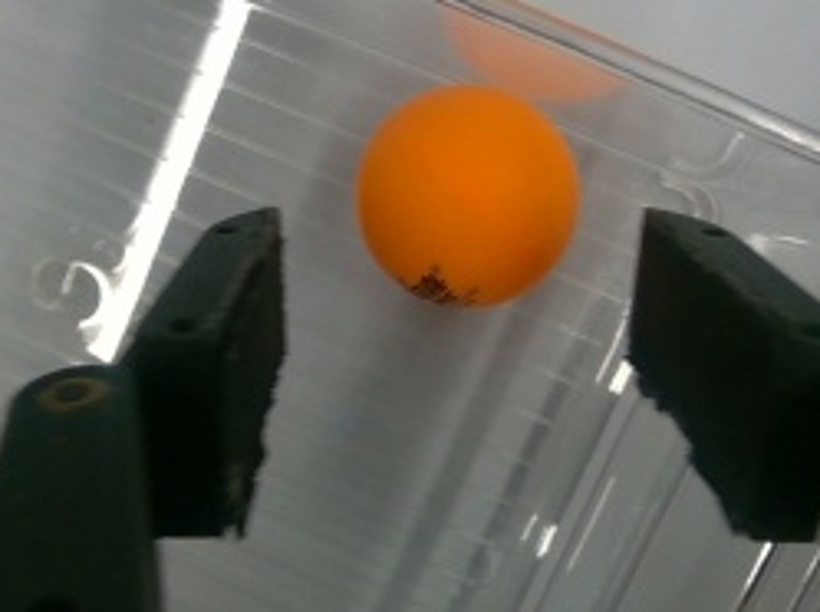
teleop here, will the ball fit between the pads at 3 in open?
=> Yes
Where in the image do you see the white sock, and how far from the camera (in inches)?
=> No white sock in view
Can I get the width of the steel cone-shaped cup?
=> Can't see any steel cone-shaped cup
